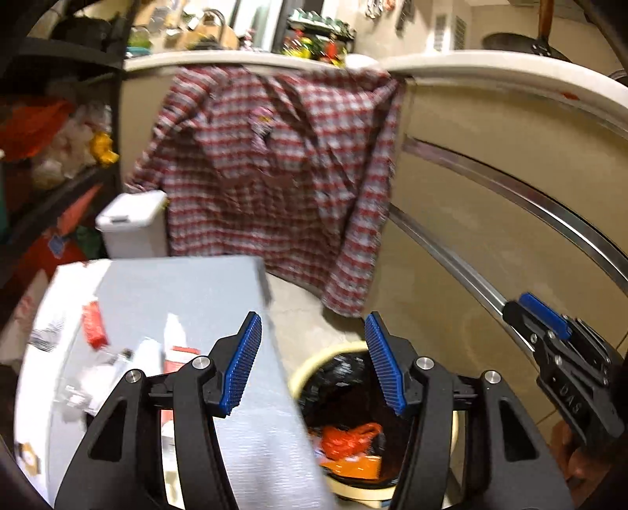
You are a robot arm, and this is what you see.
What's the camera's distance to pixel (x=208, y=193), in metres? 0.794 metres
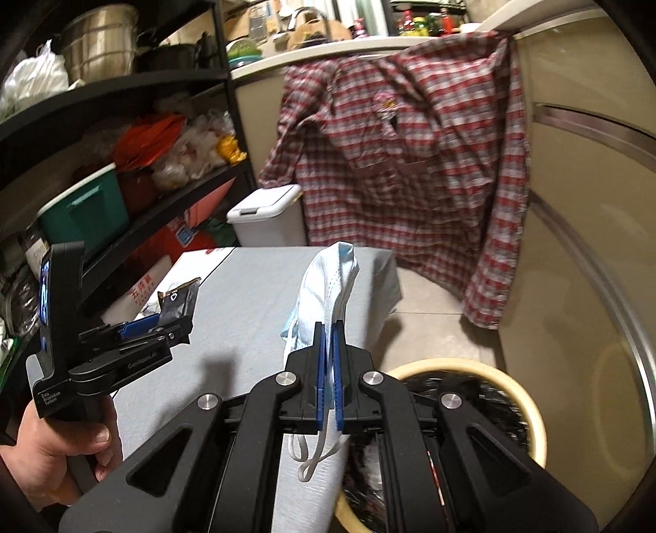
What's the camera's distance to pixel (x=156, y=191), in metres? 0.600 metres
